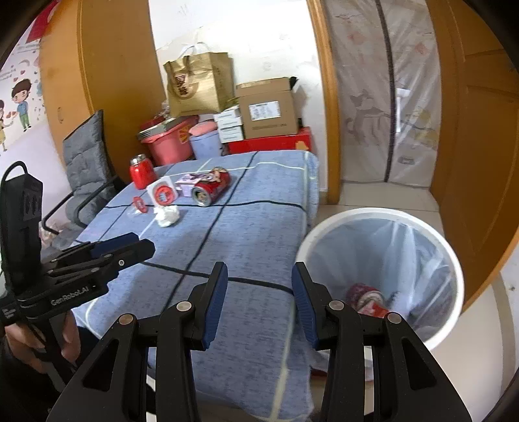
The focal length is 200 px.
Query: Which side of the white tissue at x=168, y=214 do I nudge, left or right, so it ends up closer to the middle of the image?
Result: left
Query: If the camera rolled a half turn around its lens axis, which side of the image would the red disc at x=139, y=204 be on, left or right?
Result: right
